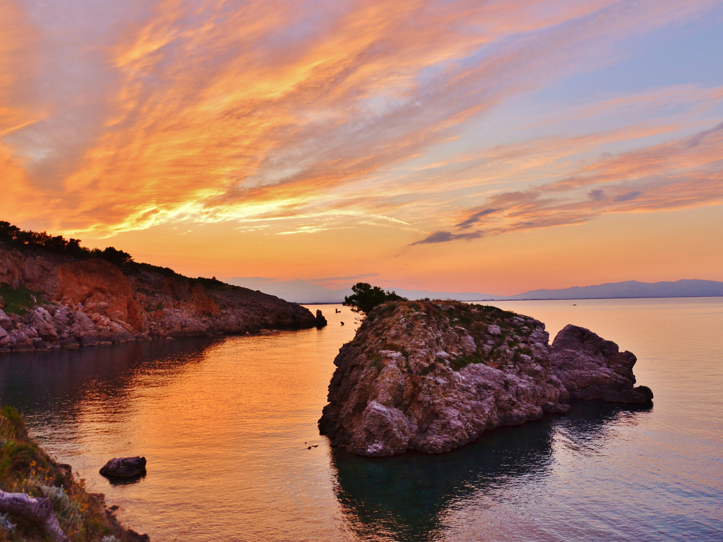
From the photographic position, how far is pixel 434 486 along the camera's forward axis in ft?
106

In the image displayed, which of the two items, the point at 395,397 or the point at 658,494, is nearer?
the point at 658,494

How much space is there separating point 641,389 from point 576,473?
99.3 ft

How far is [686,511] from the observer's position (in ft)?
93.9

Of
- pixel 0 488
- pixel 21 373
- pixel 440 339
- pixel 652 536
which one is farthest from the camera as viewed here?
pixel 21 373

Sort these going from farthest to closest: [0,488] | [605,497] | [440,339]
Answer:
1. [440,339]
2. [605,497]
3. [0,488]

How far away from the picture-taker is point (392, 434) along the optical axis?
128 feet

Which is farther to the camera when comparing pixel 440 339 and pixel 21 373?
pixel 21 373

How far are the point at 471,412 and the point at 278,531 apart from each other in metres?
23.6

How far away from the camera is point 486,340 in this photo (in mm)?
55002

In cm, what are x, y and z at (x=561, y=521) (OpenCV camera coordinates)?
(1223, 1540, 2737)

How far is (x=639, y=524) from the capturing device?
27025 millimetres

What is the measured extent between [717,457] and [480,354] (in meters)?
22.0

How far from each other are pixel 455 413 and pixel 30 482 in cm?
3538

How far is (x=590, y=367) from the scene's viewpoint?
6195 centimetres

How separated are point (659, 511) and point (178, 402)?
52.9 meters

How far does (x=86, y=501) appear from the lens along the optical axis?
18.5m

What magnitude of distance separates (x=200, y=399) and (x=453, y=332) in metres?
35.6

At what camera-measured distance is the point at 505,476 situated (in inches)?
1345

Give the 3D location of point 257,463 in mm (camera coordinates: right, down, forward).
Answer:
(-8682, 16225, 36631)

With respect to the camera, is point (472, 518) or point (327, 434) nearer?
point (472, 518)

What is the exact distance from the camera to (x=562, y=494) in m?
31.1

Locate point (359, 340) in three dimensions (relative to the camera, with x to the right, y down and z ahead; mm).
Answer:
(-297, 8194, 51554)
